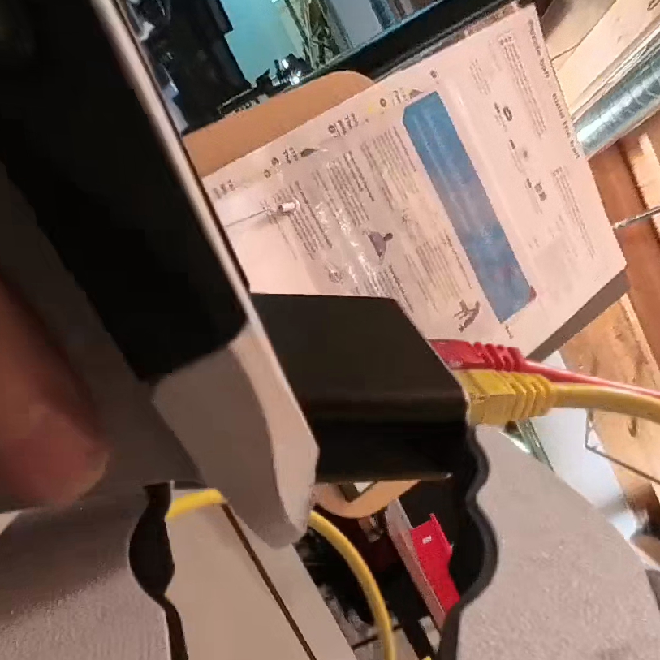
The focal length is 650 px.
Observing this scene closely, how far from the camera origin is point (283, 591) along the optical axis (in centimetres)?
59.7

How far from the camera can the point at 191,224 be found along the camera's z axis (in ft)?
0.224

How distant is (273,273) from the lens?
1.800 ft

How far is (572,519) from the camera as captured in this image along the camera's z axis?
0.317 ft

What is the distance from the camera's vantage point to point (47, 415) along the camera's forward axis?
0.245 ft
